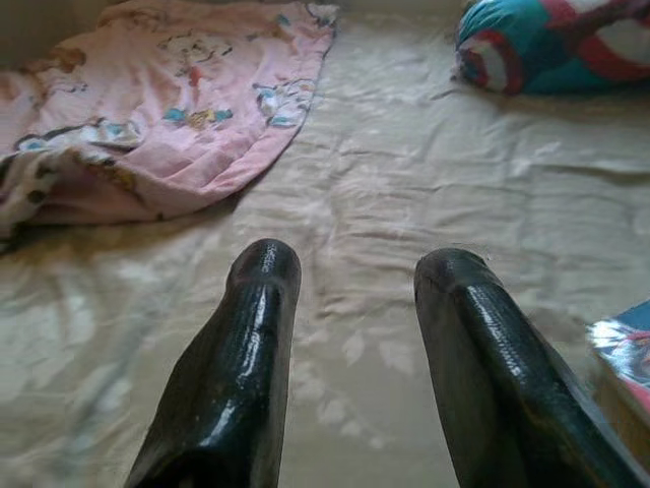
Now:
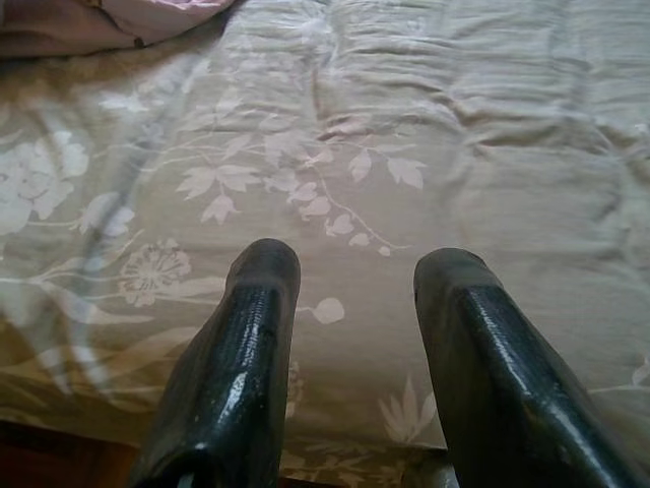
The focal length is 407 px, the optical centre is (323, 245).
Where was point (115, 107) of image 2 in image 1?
[130, 276]
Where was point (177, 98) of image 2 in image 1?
[187, 269]
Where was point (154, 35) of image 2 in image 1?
[174, 211]
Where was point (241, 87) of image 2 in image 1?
hidden
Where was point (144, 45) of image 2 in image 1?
[164, 218]
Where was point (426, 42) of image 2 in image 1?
[413, 228]
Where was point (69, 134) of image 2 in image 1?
[82, 300]
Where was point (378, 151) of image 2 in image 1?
[370, 333]
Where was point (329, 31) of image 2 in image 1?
[328, 214]
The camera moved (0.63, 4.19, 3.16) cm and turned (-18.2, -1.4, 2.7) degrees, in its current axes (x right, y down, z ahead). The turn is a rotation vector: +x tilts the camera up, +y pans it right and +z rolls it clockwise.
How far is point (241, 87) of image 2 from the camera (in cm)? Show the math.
Same point in image 1: hidden, so can't triangulate
Estimated depth ≈ 42.4 cm
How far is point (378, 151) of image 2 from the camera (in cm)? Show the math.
Same point in image 1: (370, 333)
Lens distortion: small
With the camera's turn undone = (370, 333) rotated by (18.2, 1.4, -2.7) degrees = (380, 200)
Shift in y = 200 − 151 = 49 px
Pixels from centre = 200 − 245 = -45 px
Depth = (focal length × move down − pixels from centre × move ahead) ÷ shift = (407 × 4.19 − (-45) × 3.16) ÷ 49 = (1705.33 − (-142.2)) ÷ 49 = 1847.53 ÷ 49 = 37.7 cm
